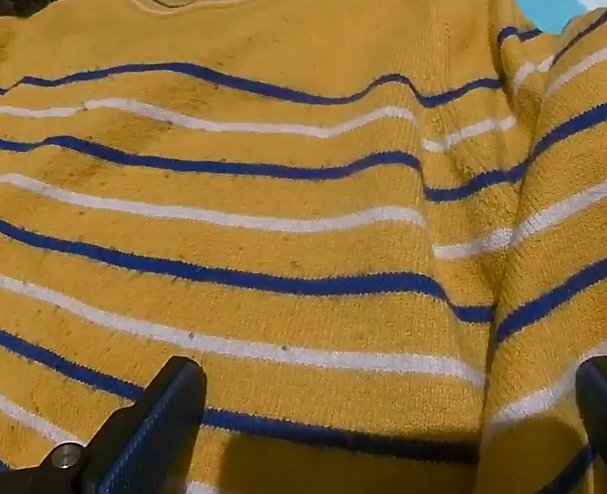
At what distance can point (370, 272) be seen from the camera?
11.7 cm

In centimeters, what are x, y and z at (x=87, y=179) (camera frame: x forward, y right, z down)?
(15.5, -8.4, -2.4)

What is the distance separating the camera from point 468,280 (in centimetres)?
11.8

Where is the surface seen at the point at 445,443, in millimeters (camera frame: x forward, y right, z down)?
(94, 32, 47)

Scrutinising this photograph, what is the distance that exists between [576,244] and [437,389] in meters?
0.051

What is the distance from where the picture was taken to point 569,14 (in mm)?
203

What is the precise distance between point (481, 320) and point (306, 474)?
61mm

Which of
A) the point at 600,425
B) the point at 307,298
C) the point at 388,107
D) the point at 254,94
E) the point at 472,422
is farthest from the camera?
the point at 254,94

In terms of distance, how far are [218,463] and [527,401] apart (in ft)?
0.252

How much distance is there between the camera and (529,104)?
0.450 ft

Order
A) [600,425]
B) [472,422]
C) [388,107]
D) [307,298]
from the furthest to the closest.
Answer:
[388,107], [307,298], [472,422], [600,425]

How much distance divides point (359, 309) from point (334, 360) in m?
0.015

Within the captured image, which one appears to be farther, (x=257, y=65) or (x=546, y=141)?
(x=257, y=65)

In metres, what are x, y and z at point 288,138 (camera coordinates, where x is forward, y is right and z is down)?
(0.154, -0.006, -0.038)

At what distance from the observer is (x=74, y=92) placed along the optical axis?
18.1 cm

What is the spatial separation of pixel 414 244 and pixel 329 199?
32 millimetres

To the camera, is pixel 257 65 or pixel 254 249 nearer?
pixel 254 249

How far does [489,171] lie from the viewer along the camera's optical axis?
128 mm

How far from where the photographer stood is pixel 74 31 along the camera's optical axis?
233mm

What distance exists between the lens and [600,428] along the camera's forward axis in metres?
0.074

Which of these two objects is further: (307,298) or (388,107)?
(388,107)

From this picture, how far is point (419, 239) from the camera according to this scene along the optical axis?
0.384 feet

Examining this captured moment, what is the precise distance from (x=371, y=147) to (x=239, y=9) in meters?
0.134
